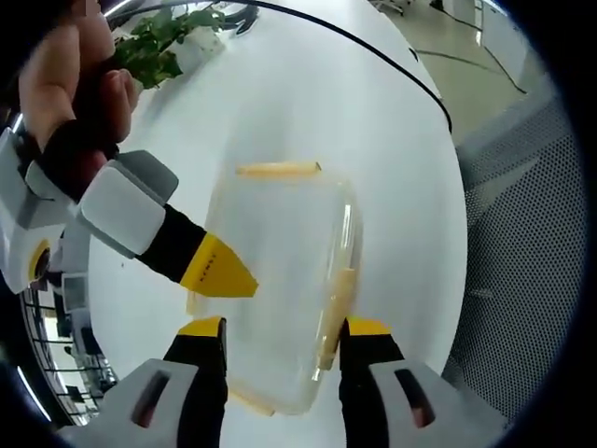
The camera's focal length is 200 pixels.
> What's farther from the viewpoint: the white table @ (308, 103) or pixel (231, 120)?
pixel (231, 120)
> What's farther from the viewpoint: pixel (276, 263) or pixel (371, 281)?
pixel (276, 263)
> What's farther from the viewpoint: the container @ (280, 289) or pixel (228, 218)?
pixel (228, 218)
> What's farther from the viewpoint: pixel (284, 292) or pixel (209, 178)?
pixel (209, 178)
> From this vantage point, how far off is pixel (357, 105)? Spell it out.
one hundred ninety-nine millimetres
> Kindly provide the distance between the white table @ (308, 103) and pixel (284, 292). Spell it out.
two hundred thirty-five millimetres
